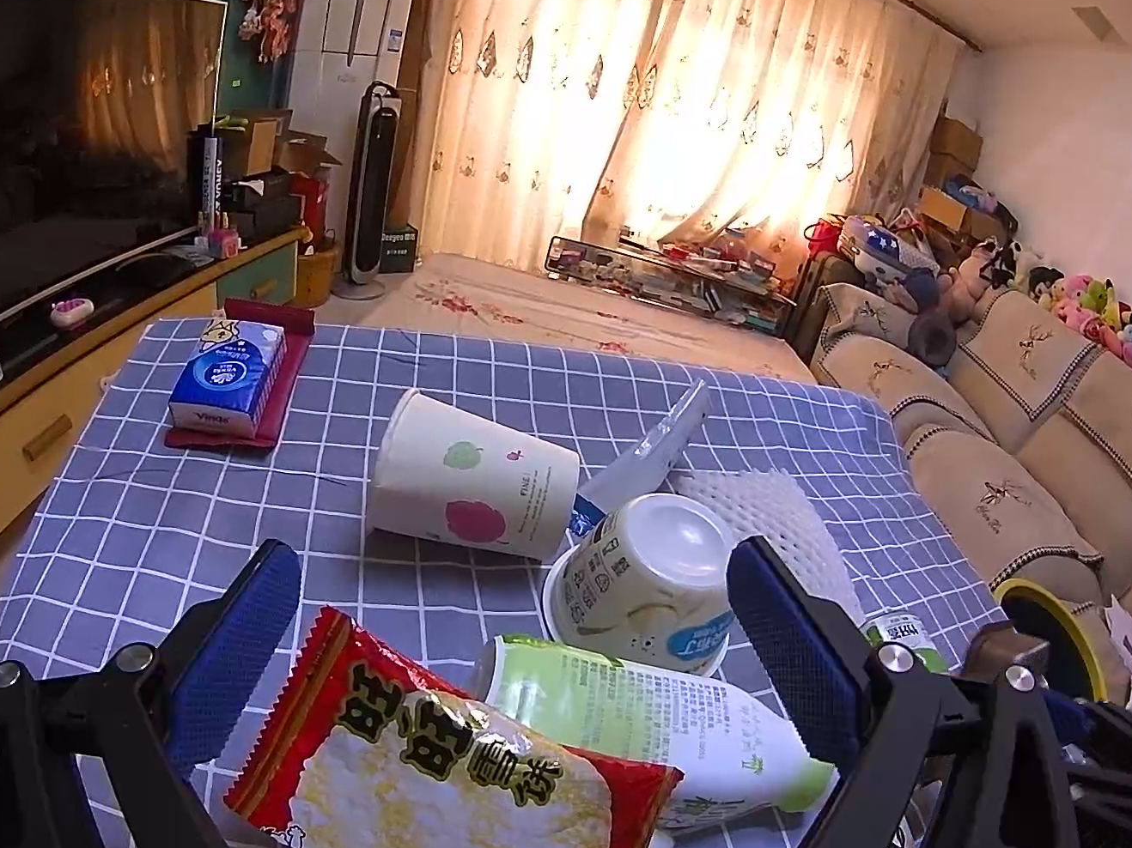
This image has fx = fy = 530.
Depth comparison of the snack wrapper and the paper cup at (x=457, y=477): the farther is the paper cup.
A straight line from the snack wrapper at (x=504, y=837) to the paper cup at (x=457, y=477) would be 14.1 centimeters long.
The width of the paper cup at (x=457, y=477) is 5.6 centimeters.
Along its longest axis, the paper cup at (x=457, y=477) measures 8.4 centimeters.
